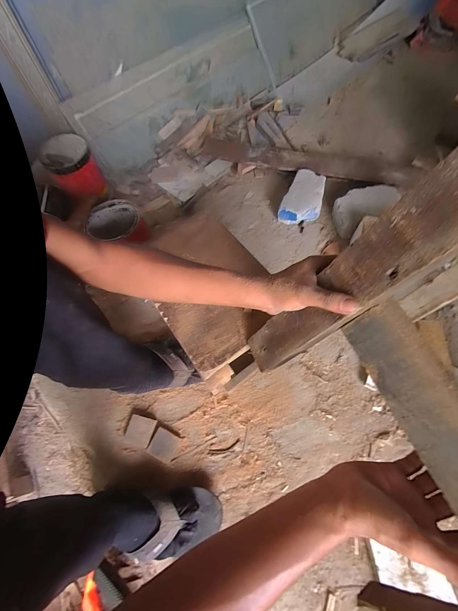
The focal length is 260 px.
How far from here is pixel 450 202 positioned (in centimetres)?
19.6

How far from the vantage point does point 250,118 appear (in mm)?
1073

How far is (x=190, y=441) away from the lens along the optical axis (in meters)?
0.58

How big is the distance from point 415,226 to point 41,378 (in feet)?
2.73

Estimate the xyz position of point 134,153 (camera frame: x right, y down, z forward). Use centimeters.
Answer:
(-34.4, -55.5, 93.7)

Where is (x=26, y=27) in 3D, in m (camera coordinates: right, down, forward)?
(-0.553, -0.761, 0.701)

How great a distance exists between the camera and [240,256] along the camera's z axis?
55.2 centimetres

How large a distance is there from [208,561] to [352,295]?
0.31 m

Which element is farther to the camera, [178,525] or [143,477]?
[143,477]

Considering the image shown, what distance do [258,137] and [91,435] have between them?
1229 mm

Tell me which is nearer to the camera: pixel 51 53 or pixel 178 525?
pixel 178 525

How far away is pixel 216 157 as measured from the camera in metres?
0.93

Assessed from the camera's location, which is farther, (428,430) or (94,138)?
(94,138)

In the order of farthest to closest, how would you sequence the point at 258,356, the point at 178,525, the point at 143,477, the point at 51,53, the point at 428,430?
the point at 51,53 → the point at 143,477 → the point at 178,525 → the point at 258,356 → the point at 428,430

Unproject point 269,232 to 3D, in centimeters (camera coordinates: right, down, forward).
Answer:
(13.4, -23.8, 83.9)

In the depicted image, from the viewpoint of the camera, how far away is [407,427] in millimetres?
265

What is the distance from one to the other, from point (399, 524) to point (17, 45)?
4.147 feet

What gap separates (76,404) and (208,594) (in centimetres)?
53.4

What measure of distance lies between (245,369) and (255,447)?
17.1 cm

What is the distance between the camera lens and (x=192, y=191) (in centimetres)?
91.4

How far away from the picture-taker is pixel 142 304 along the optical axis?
29.23 inches

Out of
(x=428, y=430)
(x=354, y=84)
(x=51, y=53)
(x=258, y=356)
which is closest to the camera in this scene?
(x=428, y=430)

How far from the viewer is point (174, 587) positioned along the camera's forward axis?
24.6 cm
